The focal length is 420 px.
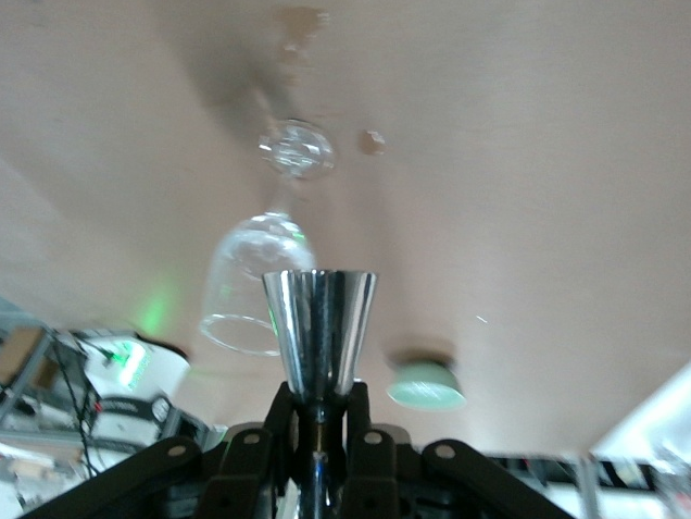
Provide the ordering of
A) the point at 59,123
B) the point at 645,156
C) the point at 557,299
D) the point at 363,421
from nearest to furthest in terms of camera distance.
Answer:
the point at 363,421, the point at 645,156, the point at 59,123, the point at 557,299

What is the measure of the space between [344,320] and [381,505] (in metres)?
0.055

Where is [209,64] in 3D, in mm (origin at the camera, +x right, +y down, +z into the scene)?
(-110, -158, 342)

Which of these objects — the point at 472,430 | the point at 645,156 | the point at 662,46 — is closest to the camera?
the point at 662,46

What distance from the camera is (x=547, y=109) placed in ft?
1.107

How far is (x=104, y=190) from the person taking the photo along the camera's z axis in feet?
1.601

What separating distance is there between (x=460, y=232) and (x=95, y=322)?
0.725m

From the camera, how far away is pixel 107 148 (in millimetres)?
432

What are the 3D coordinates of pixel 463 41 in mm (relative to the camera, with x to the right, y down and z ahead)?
(85, -157, 302)

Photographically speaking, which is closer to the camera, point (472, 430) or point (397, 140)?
point (397, 140)

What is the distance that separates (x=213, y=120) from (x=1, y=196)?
1.096 ft

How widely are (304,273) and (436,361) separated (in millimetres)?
695

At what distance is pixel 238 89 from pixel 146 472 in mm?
325

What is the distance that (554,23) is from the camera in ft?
0.935

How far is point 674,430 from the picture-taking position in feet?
3.066

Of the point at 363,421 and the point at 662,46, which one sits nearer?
the point at 363,421

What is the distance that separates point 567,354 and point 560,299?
18.4 cm

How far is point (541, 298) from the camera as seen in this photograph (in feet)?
1.839

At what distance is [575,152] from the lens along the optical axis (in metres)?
0.367

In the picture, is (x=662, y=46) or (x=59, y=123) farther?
(x=59, y=123)

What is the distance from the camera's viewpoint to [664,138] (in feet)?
1.133

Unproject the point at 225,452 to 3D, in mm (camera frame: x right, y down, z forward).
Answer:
(-34, 54, 117)

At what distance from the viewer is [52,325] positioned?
2.810ft
